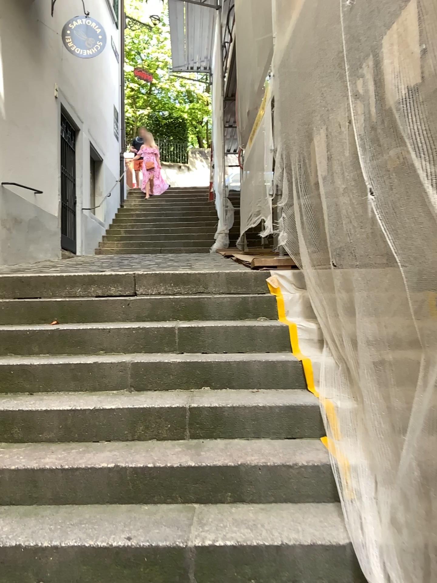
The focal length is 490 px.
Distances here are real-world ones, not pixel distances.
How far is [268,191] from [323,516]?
9.36 feet

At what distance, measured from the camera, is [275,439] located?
2.20 metres

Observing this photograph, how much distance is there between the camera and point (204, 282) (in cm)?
342

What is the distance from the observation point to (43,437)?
2232 mm

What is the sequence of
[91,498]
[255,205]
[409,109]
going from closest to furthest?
[409,109] → [91,498] → [255,205]

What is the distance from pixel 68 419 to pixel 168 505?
26.4 inches

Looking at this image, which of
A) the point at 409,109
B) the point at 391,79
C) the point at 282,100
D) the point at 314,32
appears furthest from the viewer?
the point at 282,100

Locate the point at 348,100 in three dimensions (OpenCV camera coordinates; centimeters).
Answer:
(56, -82, 210)

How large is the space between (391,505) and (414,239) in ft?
2.73

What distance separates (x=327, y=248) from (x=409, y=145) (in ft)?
3.26

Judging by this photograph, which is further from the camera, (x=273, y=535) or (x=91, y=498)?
(x=91, y=498)

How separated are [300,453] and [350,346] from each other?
1.74 ft

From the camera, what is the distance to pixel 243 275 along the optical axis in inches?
140

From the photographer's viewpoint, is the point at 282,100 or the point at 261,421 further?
the point at 282,100

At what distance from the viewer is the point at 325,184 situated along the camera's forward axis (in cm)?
245

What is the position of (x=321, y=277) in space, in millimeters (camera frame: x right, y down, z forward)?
(567, -67, 2713)

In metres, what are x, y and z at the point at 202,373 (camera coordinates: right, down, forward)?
(-0.09, 0.44, 2.59)

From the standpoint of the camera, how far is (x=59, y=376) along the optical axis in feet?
8.52

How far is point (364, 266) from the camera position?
198 centimetres

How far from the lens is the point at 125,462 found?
198 centimetres

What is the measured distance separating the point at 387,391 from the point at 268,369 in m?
0.89

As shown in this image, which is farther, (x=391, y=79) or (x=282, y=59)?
(x=282, y=59)

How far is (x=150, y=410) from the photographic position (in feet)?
7.50
